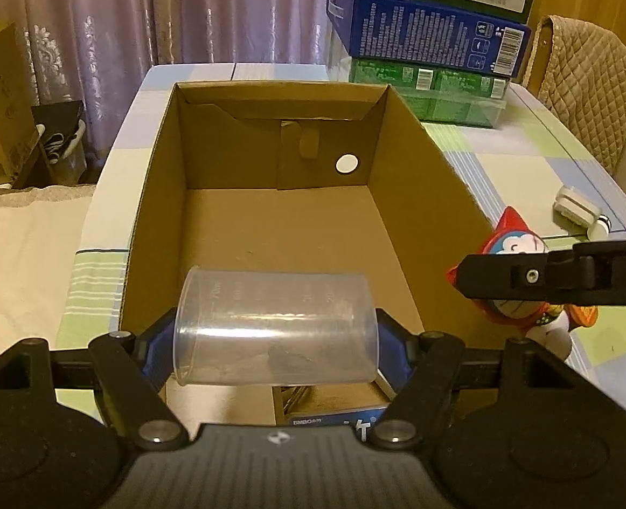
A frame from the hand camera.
[request] I'd like to know which is nearer the camera: the spot at (604, 100) or the spot at (550, 225).
[reply] spot at (550, 225)
[request] Measure how far the spot at (604, 100) and the spot at (59, 66) are from each other. (Unit: cm) Just the number.
[reply] 187.8
[request] How far does the camera sit from the spot at (373, 238)? (Unit: cm) Just the number.
[reply] 40.6
[request] Who is nearer to the camera, the spot at (59, 66) or the spot at (299, 403)?
[reply] spot at (299, 403)
[request] If I'm looking through this camera, how far away is the spot at (256, 251)? (Unit: cm) Just the number.
[reply] 37.8
[request] Range to the spot at (83, 87)? (Unit: cm) Just the number.
[reply] 135.8
[request] Report the point-to-point distance between the spot at (83, 87) and the spot at (299, 403). (Unit: cm) Just the number.
[reply] 162.5
